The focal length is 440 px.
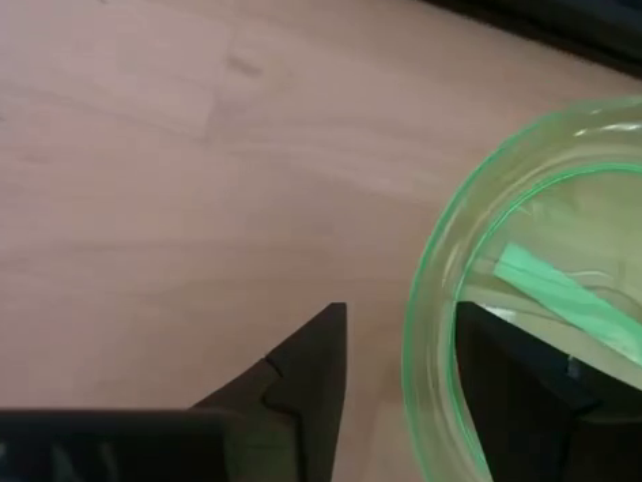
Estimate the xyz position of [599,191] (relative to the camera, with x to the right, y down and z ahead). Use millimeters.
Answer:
(86, -15, 128)

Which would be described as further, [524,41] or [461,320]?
[524,41]

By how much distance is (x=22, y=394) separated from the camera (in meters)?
0.12

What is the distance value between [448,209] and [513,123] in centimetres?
3.4

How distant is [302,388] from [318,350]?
1.3 centimetres

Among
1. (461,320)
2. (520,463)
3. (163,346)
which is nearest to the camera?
(520,463)

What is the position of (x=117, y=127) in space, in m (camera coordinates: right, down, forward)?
(-0.056, -0.031, 0.126)

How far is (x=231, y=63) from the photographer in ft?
0.42

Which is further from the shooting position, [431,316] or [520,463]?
[431,316]

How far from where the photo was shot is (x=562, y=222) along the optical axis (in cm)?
12.7

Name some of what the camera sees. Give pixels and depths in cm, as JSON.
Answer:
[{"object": "lime plate", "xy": [600, 283], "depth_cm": 12.7}]

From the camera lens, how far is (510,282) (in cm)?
12.3

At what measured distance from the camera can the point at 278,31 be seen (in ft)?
0.42

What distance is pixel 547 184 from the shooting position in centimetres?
12.6

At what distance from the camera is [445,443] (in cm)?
12.1

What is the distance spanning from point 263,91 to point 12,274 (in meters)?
0.08

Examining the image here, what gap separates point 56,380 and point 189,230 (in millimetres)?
52

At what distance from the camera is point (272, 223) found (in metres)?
0.13
